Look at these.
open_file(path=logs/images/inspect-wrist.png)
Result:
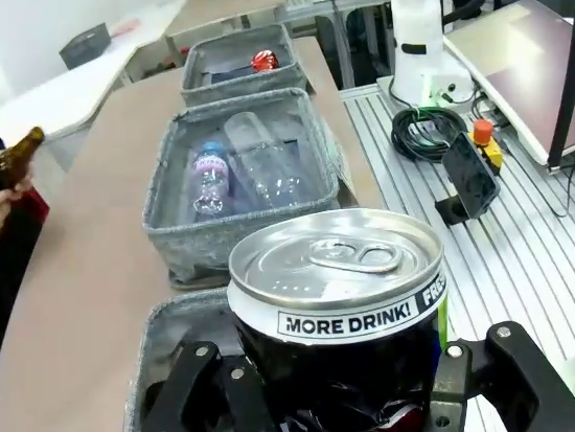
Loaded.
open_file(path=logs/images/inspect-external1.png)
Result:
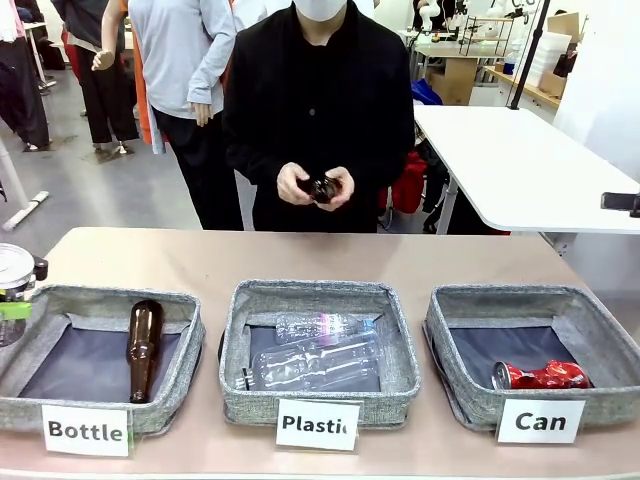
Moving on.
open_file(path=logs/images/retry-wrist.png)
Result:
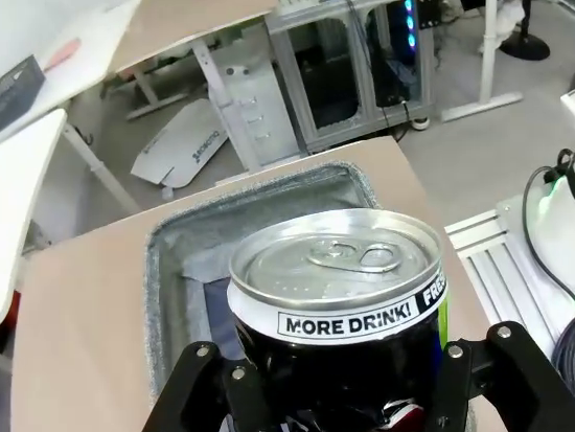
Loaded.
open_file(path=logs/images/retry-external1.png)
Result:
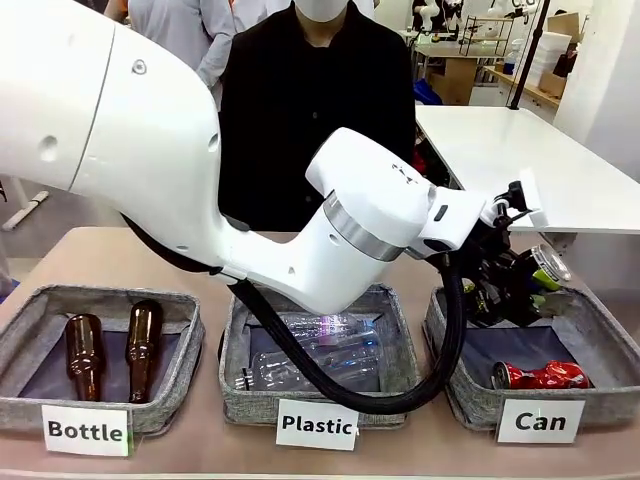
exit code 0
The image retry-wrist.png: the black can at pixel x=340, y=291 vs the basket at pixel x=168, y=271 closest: the black can
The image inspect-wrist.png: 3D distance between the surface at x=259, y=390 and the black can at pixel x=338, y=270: 3.9 centimeters
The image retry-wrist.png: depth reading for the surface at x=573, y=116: 54.1 centimeters
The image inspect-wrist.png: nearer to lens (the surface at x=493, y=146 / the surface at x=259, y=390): the surface at x=259, y=390
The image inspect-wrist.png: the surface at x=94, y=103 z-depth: 95.8 centimeters
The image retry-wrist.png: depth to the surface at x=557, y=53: 182.2 centimeters
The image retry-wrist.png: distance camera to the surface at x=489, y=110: 164.2 centimeters
